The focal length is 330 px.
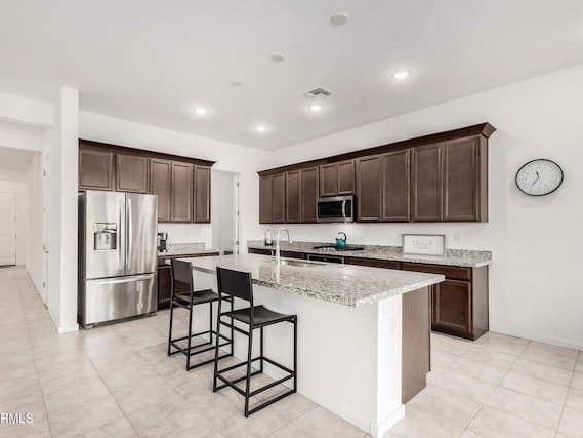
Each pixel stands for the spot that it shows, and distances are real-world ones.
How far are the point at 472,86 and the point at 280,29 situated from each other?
2.50 meters

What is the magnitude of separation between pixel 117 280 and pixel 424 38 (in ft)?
14.4

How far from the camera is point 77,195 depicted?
4.02 metres

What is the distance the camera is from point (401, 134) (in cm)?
486

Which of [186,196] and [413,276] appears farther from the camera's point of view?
[186,196]

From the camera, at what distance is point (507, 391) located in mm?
2540

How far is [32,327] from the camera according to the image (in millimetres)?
4045

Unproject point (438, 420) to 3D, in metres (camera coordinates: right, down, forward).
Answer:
(0.96, 1.32, 2.16)

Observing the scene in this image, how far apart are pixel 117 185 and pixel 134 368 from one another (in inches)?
107

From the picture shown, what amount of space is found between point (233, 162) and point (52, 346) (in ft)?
13.6

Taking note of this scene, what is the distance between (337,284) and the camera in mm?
2105

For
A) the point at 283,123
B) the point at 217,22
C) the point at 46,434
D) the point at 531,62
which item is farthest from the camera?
the point at 283,123

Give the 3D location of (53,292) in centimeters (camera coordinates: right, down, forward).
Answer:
(-318, 99, 433)

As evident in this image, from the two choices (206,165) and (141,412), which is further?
(206,165)

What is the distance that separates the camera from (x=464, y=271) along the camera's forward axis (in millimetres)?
3599

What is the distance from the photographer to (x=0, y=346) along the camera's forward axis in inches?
135

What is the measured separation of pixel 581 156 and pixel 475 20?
192 cm

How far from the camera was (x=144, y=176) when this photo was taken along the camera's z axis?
192 inches

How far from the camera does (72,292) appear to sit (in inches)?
155

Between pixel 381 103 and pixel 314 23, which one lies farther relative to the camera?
pixel 381 103

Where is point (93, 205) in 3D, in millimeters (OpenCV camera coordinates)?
(-2487, -168, 4073)

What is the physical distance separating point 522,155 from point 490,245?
1082 mm

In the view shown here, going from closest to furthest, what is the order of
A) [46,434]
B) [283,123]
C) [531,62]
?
[46,434], [531,62], [283,123]
